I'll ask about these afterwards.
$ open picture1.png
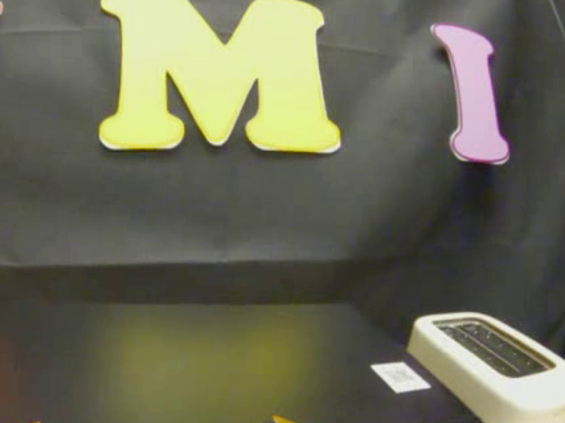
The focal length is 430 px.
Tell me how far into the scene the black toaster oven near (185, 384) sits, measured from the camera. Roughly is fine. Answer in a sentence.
The black toaster oven near (185, 384) appears at a camera distance of 23 cm.
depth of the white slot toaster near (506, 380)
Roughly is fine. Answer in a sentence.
Measured from the camera, the white slot toaster near (506, 380) is 31 cm away.
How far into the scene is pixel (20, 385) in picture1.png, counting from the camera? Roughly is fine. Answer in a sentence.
In camera coordinates, pixel (20, 385) in picture1.png has a depth of 20 cm.
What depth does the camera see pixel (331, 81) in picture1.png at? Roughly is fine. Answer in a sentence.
Relative to the camera, pixel (331, 81) in picture1.png sits at a depth of 65 cm.
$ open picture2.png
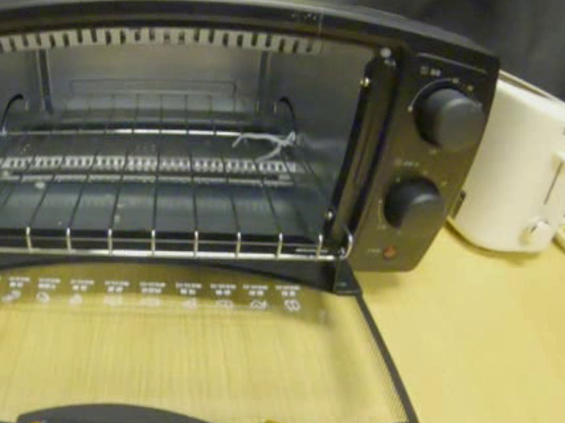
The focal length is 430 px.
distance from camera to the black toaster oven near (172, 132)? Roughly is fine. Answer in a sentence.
The distance from the camera to the black toaster oven near (172, 132) is 37 cm.
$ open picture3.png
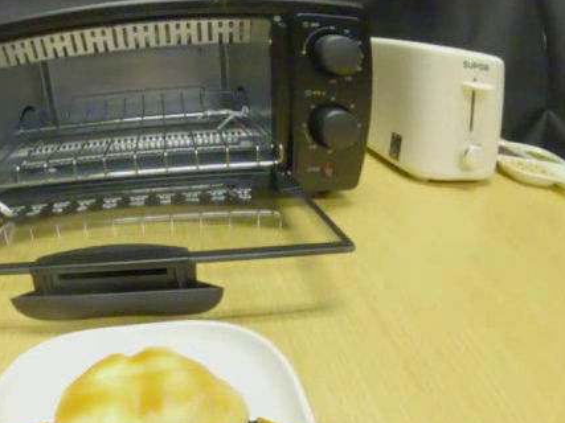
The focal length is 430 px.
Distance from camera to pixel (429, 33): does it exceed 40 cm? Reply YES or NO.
YES.
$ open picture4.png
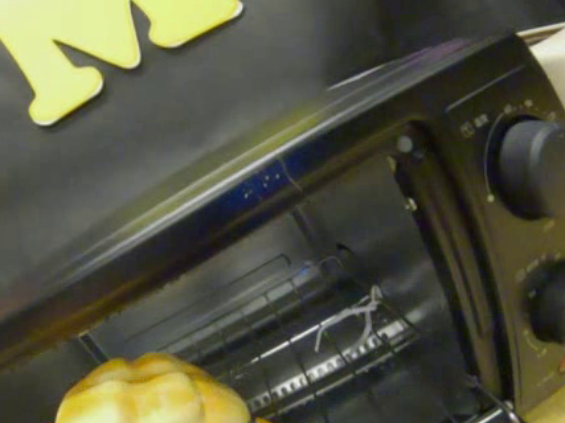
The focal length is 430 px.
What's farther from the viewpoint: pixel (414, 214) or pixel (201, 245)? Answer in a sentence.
Comparing pixel (414, 214) with pixel (201, 245), the object at greater depth is pixel (414, 214).
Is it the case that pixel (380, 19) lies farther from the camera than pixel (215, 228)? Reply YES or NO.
YES.
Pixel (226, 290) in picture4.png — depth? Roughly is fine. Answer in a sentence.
Pixel (226, 290) in picture4.png appears at a camera distance of 34 cm.
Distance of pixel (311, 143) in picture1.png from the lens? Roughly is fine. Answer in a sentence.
Seen from the camera, pixel (311, 143) in picture1.png lies at a depth of 62 cm.
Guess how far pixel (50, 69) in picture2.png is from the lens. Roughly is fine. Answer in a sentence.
The depth of pixel (50, 69) in picture2.png is 35 cm.
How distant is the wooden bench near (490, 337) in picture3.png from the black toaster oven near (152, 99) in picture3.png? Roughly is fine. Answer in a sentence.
In the real scene, the black toaster oven near (152, 99) in picture3.png and the wooden bench near (490, 337) in picture3.png are separated by 45 cm, point to point.
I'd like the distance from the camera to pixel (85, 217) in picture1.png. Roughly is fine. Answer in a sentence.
Relative to the camera, pixel (85, 217) in picture1.png sits at a depth of 51 cm.
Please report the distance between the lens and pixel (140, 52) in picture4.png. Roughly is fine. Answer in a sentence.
From the lens, pixel (140, 52) in picture4.png is about 53 cm away.
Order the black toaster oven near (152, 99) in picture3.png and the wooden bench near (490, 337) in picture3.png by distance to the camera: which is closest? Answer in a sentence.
Checking the black toaster oven near (152, 99) in picture3.png against the wooden bench near (490, 337) in picture3.png, the one with less depth is the wooden bench.
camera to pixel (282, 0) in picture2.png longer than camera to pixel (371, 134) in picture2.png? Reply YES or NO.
NO.
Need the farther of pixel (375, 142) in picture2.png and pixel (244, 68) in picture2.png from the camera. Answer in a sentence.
Out of pixel (375, 142) in picture2.png and pixel (244, 68) in picture2.png, the one further from the camera is pixel (244, 68) in picture2.png.
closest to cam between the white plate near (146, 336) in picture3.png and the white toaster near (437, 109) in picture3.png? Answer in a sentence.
Comparing the white plate near (146, 336) in picture3.png with the white toaster near (437, 109) in picture3.png, the nearer to the camera is the white plate.
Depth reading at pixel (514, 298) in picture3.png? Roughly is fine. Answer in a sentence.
The distance from the camera to pixel (514, 298) in picture3.png is 27 cm.
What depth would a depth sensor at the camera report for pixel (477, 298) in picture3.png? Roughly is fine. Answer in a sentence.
Pixel (477, 298) in picture3.png lies at roughly 26 cm from the camera.
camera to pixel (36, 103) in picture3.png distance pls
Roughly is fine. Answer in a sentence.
In camera coordinates, pixel (36, 103) in picture3.png has a depth of 42 cm.
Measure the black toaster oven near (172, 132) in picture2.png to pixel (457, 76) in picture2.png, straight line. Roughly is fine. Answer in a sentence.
The distance from the black toaster oven near (172, 132) in picture2.png to pixel (457, 76) in picture2.png is 25 cm.
